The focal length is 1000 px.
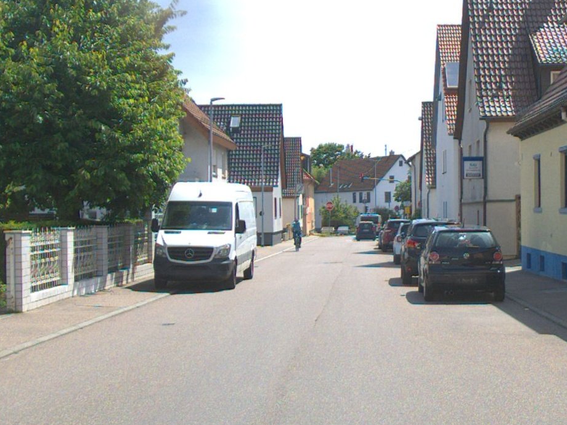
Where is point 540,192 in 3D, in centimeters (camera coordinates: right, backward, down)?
(690, -2633, -52)

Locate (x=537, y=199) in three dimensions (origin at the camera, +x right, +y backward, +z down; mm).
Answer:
(6870, -26510, -341)

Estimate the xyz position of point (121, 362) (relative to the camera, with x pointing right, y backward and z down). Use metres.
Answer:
(-1.86, -11.66, 1.65)

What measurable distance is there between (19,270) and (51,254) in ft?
7.25

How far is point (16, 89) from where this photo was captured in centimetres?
2533

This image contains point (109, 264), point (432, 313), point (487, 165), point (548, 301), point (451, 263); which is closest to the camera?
point (432, 313)

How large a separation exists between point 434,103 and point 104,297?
4122 centimetres

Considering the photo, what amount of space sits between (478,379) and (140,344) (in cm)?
535

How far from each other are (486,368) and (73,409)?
4317mm

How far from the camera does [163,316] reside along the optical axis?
17461 millimetres

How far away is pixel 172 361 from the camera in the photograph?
453 inches

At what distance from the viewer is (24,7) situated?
2428 centimetres

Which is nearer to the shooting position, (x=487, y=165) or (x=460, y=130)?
(x=487, y=165)

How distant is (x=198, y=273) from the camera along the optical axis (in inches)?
943

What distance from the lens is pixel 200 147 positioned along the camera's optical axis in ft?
161

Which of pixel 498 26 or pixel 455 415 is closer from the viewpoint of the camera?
pixel 455 415

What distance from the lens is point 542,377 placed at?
32.0 feet

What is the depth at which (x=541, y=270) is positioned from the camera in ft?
84.2

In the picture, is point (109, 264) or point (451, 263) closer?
point (451, 263)

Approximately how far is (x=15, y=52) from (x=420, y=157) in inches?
2057

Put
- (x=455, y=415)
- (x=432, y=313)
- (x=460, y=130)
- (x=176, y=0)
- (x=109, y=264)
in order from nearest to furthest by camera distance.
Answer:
(x=455, y=415) → (x=432, y=313) → (x=109, y=264) → (x=176, y=0) → (x=460, y=130)

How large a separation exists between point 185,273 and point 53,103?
4.81 m

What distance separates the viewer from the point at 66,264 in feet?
69.2
